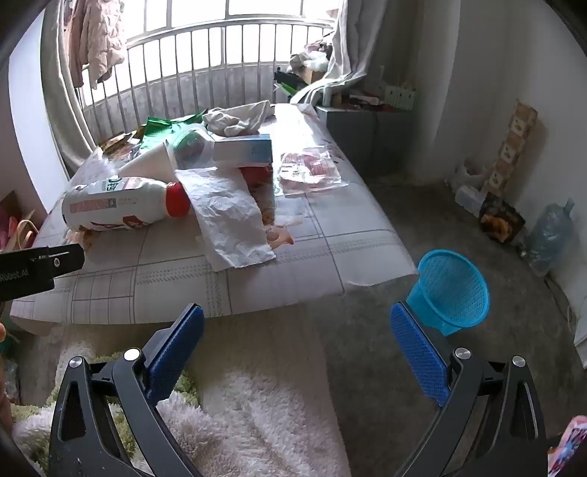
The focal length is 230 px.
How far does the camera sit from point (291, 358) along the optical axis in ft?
0.596

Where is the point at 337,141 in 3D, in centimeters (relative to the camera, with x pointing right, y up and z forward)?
(20.0, 44.3, 97.7)

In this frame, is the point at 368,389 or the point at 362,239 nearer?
the point at 362,239

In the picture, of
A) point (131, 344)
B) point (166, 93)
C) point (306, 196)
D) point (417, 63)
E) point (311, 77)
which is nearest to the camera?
point (131, 344)

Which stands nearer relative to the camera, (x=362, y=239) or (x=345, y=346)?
(x=362, y=239)

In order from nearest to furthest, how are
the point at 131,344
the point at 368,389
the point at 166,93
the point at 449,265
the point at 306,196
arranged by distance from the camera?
the point at 131,344 → the point at 306,196 → the point at 368,389 → the point at 449,265 → the point at 166,93

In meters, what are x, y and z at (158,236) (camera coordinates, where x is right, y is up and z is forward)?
(-0.152, 0.003, 0.226)

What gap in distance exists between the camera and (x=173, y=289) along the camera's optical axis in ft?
0.607

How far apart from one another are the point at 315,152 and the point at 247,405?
0.354 meters

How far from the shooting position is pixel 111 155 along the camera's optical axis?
42.2cm

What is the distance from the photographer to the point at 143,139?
37.3cm

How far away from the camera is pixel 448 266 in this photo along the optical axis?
1.931ft

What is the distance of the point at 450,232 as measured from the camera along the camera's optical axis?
3.061ft

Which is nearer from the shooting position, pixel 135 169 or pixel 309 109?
pixel 135 169

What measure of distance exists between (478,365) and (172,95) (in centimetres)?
228.8

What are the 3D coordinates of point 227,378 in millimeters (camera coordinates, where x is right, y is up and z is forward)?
(-56, -116, 160)

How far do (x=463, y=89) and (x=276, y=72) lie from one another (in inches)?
49.88

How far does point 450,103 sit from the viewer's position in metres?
0.857

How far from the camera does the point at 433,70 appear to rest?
813mm

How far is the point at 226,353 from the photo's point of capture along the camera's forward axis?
172 millimetres

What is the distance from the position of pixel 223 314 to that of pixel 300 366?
0.264 feet

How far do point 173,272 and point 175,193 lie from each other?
0.271 ft

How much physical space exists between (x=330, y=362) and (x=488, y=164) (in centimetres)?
155.5
